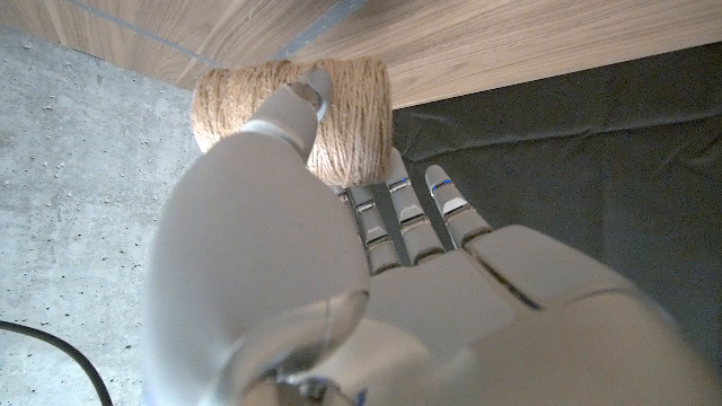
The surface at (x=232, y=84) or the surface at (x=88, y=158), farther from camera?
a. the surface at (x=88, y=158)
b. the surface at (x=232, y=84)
a
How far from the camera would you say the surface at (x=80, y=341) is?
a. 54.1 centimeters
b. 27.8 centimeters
a
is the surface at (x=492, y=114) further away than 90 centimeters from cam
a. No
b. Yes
a
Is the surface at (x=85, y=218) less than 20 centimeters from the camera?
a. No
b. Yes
a
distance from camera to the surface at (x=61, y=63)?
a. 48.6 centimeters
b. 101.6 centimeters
a
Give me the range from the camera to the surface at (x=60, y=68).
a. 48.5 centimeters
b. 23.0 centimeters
a
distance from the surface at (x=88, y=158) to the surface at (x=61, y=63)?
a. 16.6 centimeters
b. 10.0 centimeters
a
